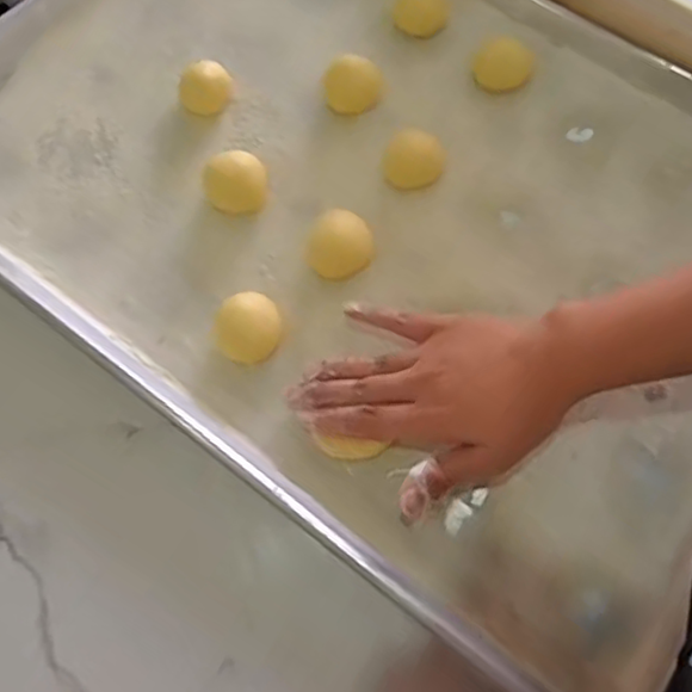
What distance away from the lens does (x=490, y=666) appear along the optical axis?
1.367ft

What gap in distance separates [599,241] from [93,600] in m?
0.379

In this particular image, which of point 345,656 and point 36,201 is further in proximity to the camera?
point 36,201

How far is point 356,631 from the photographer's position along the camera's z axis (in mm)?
452

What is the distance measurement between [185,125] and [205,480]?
248mm

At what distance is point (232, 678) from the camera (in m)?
0.446

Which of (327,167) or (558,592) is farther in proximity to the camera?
(327,167)

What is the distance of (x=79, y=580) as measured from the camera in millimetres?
470

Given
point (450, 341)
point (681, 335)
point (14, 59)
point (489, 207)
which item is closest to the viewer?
point (681, 335)

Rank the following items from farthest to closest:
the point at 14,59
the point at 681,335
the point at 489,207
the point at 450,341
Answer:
the point at 14,59 > the point at 489,207 > the point at 450,341 > the point at 681,335

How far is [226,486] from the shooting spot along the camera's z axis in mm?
481

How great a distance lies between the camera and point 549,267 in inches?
19.34

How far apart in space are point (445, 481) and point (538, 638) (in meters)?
0.101

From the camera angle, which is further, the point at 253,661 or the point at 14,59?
the point at 14,59

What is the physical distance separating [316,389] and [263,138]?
193 millimetres

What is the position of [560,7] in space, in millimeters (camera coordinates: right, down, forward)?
(161, -254, 523)

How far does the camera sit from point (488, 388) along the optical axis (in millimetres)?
421

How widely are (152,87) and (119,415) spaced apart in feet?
0.797

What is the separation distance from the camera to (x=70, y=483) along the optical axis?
19.08 inches

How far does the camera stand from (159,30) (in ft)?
1.883

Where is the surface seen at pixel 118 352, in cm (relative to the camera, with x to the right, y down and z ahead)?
(-13.8, 0.1, 48.0)

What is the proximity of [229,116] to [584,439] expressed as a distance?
332 mm

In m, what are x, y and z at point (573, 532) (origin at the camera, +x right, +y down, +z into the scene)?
(0.135, 0.107, 0.457)
